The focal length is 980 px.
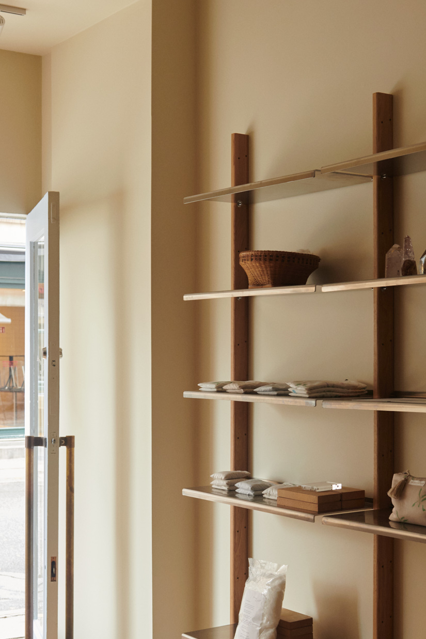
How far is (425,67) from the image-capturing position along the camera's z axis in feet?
9.68

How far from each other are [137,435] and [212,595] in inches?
27.0

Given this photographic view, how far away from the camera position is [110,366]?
4069mm

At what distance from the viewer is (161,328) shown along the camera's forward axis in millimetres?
3812

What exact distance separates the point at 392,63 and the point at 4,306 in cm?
687

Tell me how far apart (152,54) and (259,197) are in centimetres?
78

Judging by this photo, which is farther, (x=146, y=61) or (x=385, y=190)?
(x=146, y=61)

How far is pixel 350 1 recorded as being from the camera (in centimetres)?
323

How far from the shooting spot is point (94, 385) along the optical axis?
13.7 ft

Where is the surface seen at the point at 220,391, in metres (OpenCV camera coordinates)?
(0.03, 0.25, 3.39)

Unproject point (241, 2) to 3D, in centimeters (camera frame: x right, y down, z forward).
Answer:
(11, -118, 374)

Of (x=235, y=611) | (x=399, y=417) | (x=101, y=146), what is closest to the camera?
(x=399, y=417)

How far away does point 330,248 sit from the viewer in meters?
3.28

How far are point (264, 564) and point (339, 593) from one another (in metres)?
0.30

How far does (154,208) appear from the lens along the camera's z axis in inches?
151

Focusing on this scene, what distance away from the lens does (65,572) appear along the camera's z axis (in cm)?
392

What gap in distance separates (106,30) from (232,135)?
2.82ft

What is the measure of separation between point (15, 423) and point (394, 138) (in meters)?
7.22

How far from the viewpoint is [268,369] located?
11.6 ft

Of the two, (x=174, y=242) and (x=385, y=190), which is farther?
(x=174, y=242)

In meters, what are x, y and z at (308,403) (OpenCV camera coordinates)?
(0.29, 0.25, 2.95)

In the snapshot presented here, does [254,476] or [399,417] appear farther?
[254,476]

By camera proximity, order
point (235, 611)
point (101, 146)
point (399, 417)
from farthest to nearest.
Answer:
point (101, 146) > point (235, 611) > point (399, 417)
